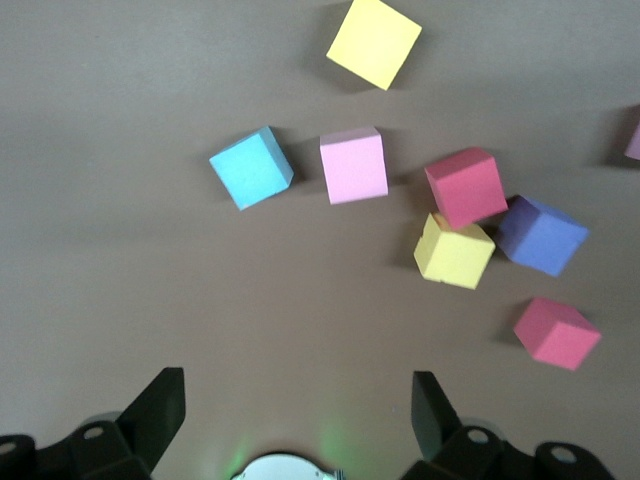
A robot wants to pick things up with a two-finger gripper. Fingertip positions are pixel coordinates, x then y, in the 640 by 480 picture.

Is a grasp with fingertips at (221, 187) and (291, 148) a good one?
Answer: Yes

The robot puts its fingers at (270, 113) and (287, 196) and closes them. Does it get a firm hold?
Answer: Yes

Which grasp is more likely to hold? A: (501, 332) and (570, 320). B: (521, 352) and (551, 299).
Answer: B

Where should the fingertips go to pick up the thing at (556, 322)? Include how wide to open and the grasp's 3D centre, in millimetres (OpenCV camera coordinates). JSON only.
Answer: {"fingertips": [[513, 345], [565, 302]], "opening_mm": 85, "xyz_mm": [280, 105, 500]}

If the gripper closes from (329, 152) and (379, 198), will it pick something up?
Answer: No

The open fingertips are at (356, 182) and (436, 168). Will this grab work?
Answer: No

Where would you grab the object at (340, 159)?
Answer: [[315, 170], [391, 156]]

